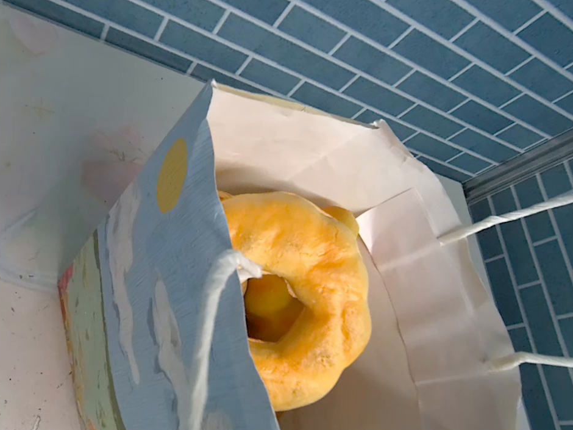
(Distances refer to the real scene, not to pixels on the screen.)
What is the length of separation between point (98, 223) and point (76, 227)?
2.3cm

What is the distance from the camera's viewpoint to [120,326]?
202 millimetres

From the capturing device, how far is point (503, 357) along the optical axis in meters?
0.222

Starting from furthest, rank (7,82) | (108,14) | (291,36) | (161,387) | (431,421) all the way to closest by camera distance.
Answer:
(291,36) → (108,14) → (7,82) → (431,421) → (161,387)

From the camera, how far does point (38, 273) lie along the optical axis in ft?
1.074

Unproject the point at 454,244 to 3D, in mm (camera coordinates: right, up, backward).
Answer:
(80, -16, -239)

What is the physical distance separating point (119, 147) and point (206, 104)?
1.078 feet

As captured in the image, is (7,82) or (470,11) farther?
(470,11)

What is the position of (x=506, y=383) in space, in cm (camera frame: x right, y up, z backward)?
(9.6, -7.4, -21.6)

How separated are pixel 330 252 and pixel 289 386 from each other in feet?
0.196

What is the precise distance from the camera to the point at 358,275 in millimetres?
208

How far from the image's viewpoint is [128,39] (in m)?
0.514

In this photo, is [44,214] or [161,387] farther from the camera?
[44,214]

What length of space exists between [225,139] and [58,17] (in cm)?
41.6

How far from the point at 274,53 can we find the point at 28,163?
0.352m

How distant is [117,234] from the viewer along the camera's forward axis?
0.209m

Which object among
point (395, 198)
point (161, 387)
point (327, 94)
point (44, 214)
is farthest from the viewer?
point (327, 94)

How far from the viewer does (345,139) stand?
8.75 inches

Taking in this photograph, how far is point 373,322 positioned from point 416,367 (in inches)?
1.19

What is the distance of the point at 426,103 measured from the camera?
2.415 ft

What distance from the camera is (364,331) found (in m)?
0.209

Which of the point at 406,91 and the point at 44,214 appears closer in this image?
the point at 44,214

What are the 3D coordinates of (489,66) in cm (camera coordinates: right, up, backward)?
(26.1, 18.5, -69.2)
